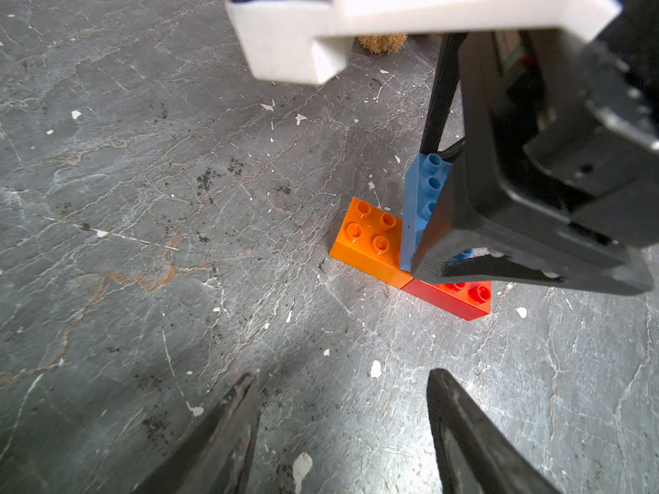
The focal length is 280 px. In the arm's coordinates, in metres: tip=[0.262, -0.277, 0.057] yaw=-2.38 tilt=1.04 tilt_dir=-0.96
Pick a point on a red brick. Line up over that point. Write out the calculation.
Red brick: at (464, 300)
Going straight down, the gripper lands at: (322, 398)
Gap right in the image ~ 0.077 m
Gap up in the image ~ 0.046 m
Image right, in the arm's axes = (cos(yaw), sin(yaw)) = (cos(-2.38), sin(-2.38)) = (-0.724, -0.690)
Image up, in the arm's axes = (-sin(yaw), cos(yaw)) = (0.690, -0.724)
Move = gap right * image right + gap up * image up = 0.077 * (-0.724, -0.690) + 0.046 * (0.690, -0.724) = (-0.024, -0.086) m
Target = tip + move = (0.262, -0.277) + (-0.024, -0.086) = (0.238, -0.363) m
Length of the move = sqrt((-0.024)**2 + (-0.086)**2) = 0.089 m
Lined up already (within 0.02 m)? 0.089 >= 0.02, so no
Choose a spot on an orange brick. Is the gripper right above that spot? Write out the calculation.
Orange brick: at (367, 239)
Going straight down, the gripper lands at: (322, 398)
Gap right in the image ~ 0.019 m
Gap up in the image ~ 0.073 m
Image right, in the arm's axes = (cos(yaw), sin(yaw)) = (cos(-2.38), sin(-2.38)) = (-0.724, -0.690)
Image up, in the arm's axes = (-sin(yaw), cos(yaw)) = (0.690, -0.724)
Move = gap right * image right + gap up * image up = 0.019 * (-0.724, -0.690) + 0.073 * (0.690, -0.724) = (0.037, -0.066) m
Target = tip + move = (0.262, -0.277) + (0.037, -0.066) = (0.299, -0.343) m
Length of the move = sqrt(0.037**2 + (-0.066)**2) = 0.076 m
Lined up (within 0.02 m)? 0.076 >= 0.02, so no
